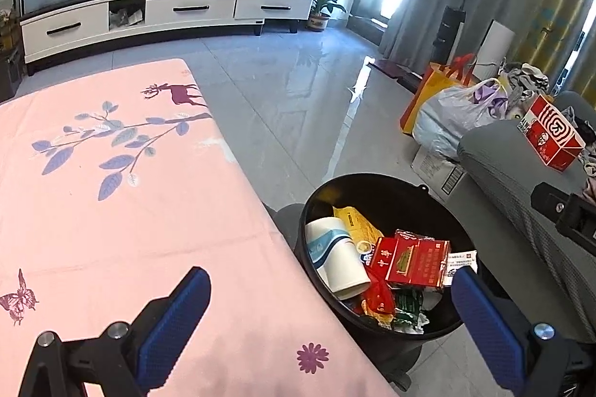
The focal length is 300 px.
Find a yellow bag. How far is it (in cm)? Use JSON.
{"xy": [438, 78], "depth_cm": 112.9}
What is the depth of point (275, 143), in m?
1.036
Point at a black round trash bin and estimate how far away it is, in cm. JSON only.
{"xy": [393, 203], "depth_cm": 39.3}
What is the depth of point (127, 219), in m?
0.241
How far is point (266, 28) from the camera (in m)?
1.957
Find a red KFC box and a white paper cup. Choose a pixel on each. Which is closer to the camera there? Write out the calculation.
Red KFC box: pixel (548, 129), depth ≈ 63.3 cm
White paper cup: pixel (334, 255), depth ≈ 28.9 cm
Depths: 28.9 < 63.3
Closer to the camera: white paper cup
